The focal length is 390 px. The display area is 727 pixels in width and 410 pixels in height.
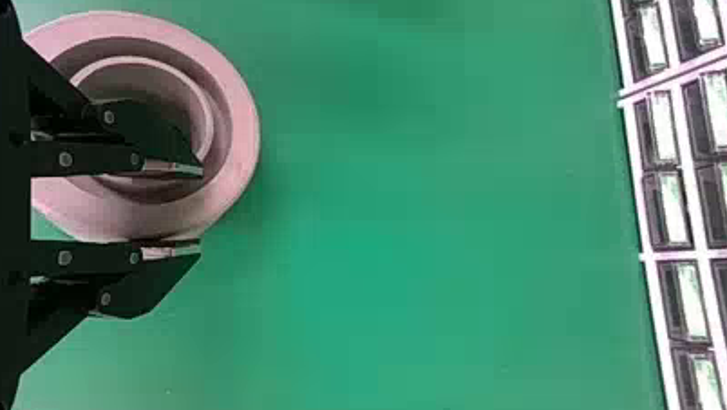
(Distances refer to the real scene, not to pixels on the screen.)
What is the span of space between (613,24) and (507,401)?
0.410 metres

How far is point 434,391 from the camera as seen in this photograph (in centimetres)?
26.3

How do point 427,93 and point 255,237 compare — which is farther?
point 427,93

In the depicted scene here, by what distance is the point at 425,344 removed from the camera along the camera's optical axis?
0.871 feet

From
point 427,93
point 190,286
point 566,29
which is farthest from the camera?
point 566,29

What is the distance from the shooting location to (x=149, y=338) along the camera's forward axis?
0.194 metres

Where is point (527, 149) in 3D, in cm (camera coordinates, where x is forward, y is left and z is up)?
(34.1, -14.2, 4.9)

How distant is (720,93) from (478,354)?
12.11 inches

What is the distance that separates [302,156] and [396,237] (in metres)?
0.084

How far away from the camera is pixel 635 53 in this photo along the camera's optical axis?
40.8 centimetres

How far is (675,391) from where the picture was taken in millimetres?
354

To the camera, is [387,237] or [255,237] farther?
[387,237]

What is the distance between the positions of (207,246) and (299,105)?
0.343 ft

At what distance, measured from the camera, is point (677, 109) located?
1.201 ft

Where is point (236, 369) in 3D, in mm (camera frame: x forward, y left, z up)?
(210, 70, -90)

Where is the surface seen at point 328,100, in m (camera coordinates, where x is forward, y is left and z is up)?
(0.261, 0.024, 0.070)

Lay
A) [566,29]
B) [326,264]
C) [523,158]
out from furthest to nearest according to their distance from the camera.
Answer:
[566,29] > [523,158] > [326,264]

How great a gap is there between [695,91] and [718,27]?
2.14 inches

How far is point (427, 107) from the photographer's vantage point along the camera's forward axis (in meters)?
0.298

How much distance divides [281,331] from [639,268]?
14.15 inches

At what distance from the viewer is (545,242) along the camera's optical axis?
0.333 m

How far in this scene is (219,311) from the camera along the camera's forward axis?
211 millimetres

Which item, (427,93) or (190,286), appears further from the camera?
(427,93)
